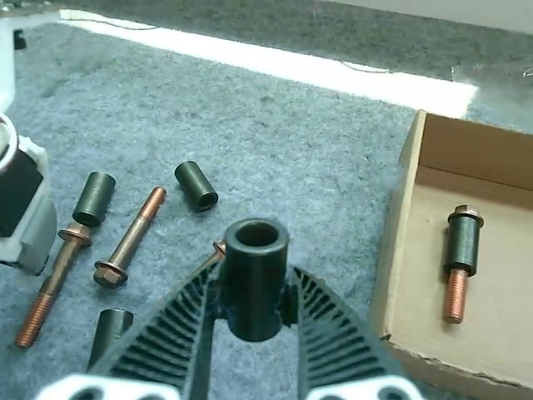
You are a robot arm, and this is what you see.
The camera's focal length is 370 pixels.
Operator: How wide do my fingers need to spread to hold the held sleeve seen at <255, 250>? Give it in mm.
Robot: 20 mm
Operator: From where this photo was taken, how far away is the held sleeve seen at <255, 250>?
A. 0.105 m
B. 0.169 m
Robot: A
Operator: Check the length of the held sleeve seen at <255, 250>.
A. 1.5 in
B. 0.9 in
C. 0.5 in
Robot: A
